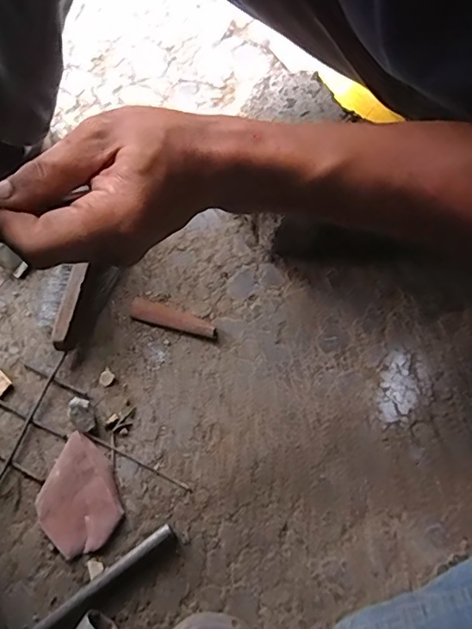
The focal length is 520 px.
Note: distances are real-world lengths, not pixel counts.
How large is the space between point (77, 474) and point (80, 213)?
1.198 ft

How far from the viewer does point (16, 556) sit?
0.52m

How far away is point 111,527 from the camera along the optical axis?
51.5 cm

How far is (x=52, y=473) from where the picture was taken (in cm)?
53.6

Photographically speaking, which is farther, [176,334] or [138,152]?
[176,334]

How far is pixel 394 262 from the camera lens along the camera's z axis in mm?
588

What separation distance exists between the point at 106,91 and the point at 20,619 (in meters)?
0.62

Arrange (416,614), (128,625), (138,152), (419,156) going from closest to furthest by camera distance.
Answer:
(138,152), (419,156), (416,614), (128,625)

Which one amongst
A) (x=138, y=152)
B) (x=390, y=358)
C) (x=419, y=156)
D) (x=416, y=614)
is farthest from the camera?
(x=390, y=358)

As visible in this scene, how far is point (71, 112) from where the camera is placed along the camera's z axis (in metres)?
0.69

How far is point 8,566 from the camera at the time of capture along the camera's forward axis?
0.52 meters

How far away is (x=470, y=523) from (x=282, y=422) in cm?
19.8

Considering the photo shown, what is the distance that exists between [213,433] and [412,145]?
357mm

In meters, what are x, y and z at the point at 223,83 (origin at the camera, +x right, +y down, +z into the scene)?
(-0.017, -0.309, 0.686)

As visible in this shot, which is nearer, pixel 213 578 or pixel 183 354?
pixel 213 578

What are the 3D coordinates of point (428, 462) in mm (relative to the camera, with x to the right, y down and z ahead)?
(189, 145, 521)

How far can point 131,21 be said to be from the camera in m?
0.72

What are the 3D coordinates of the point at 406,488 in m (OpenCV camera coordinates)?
(0.165, 0.169, 0.517)

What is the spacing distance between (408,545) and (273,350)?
8.92 inches

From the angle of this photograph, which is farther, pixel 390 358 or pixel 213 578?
pixel 390 358

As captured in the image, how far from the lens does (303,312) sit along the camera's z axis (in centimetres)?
58.3

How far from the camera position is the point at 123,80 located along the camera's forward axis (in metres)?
0.70

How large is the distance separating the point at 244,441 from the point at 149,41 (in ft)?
1.82
